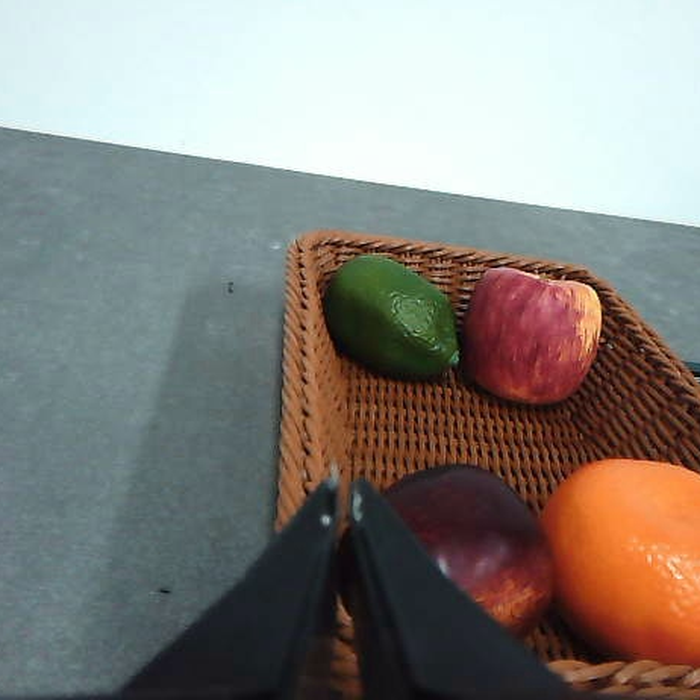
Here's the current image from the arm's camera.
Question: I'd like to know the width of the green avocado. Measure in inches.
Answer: 2.3

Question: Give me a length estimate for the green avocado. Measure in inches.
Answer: 3.3

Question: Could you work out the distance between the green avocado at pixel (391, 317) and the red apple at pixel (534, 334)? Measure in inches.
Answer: 2.8

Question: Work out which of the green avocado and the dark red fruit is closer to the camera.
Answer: dark red fruit

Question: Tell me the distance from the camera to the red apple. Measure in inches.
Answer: 13.5

